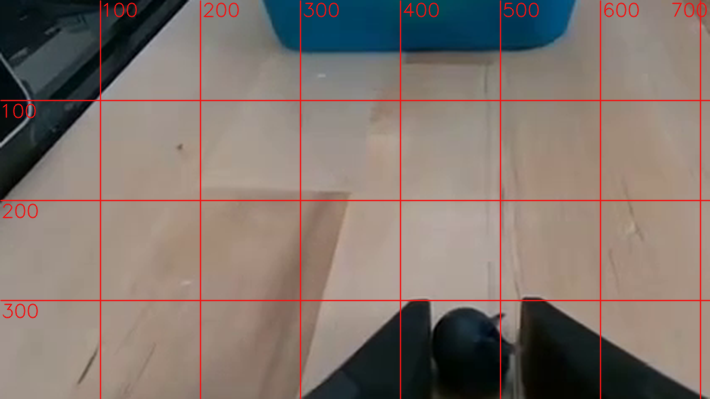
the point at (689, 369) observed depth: 9.7 cm.
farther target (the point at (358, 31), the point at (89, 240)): The point at (358, 31).
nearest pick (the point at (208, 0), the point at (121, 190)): The point at (121, 190).
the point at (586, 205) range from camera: 13.4 cm.
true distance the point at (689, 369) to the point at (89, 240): 14.2 cm.
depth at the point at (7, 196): 16.3 cm.
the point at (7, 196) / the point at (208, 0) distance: 13.3 cm.
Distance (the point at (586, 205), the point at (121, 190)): 12.6 cm.
